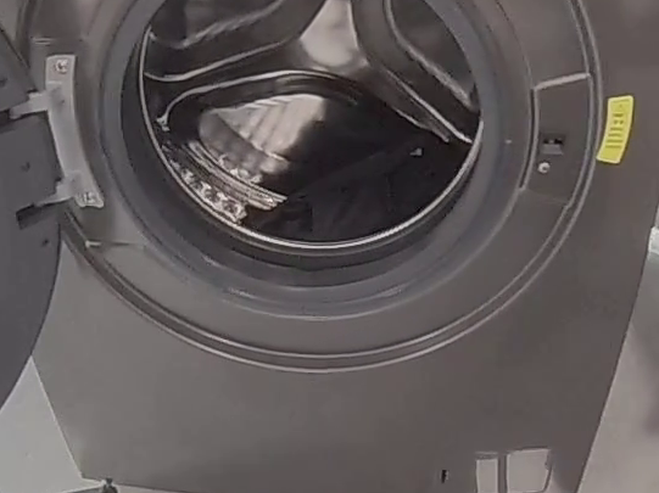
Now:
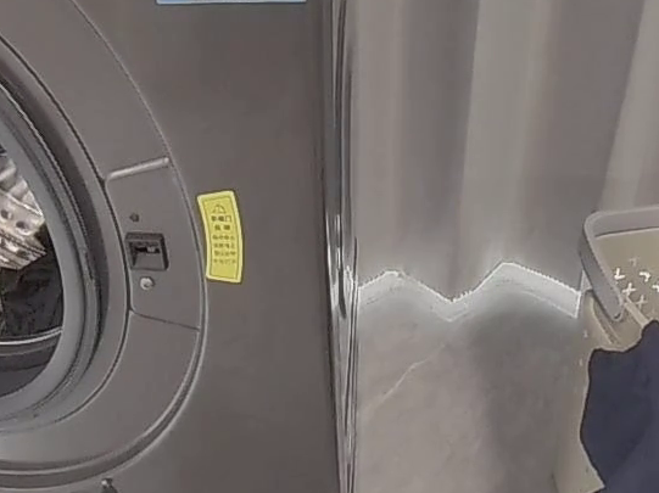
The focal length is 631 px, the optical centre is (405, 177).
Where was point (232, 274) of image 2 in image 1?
[614, 157]
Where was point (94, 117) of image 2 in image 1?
[543, 42]
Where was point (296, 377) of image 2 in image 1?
[630, 240]
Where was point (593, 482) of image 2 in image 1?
out of view
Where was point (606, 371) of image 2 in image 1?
out of view
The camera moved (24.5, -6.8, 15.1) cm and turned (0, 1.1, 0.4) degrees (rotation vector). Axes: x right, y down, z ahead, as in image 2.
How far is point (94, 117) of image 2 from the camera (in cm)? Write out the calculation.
Same point in image 1: (543, 42)
Lens distortion: too large to triangulate
Depth: about 29.5 cm
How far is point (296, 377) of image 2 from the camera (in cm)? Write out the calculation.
Same point in image 1: (630, 240)
Lens distortion: too large to triangulate
Depth: about 36.6 cm
